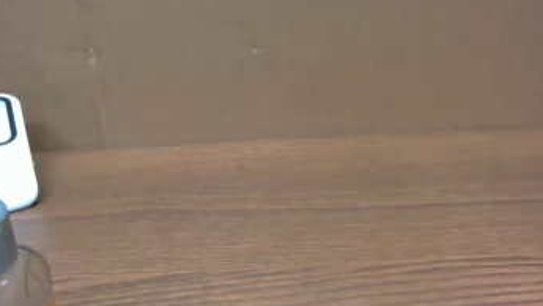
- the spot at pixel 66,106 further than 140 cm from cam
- No
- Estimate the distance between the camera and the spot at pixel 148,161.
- 59.6 cm
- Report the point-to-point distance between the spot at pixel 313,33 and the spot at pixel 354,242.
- 26.3 cm
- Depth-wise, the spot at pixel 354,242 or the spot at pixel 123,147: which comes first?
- The spot at pixel 354,242
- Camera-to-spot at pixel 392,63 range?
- 61.5 cm
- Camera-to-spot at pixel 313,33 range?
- 59.4 cm
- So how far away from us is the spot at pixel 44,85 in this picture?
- 60.1 cm
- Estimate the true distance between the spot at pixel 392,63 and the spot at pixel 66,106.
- 39.8 cm
